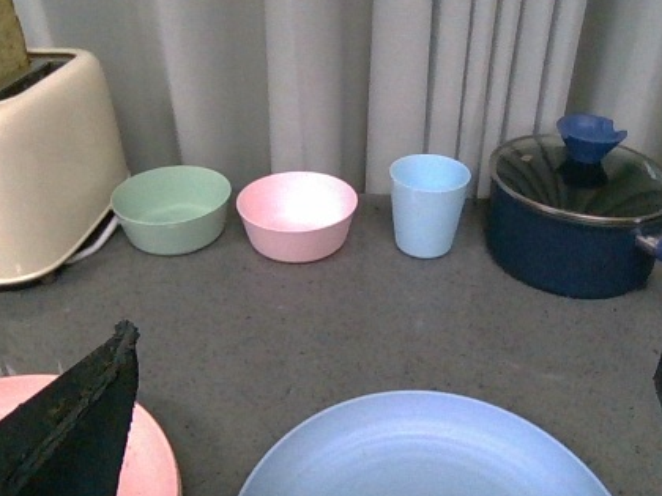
Input: The light blue plate at pixel (397, 487) is on the left or the right of the end effector? Format: JSON
Output: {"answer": "right"}
Input: How far ahead along the tool axis is the light blue plate at pixel (397, 487) from the TCP? [cm] Format: JSON
Output: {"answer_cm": 17.3}
Input: In the gripper frame, what's the up/down move from the current aim to the light blue plate at pixel (397, 487)? [cm] Format: JSON Count down as positive.
Output: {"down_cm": 27.0}
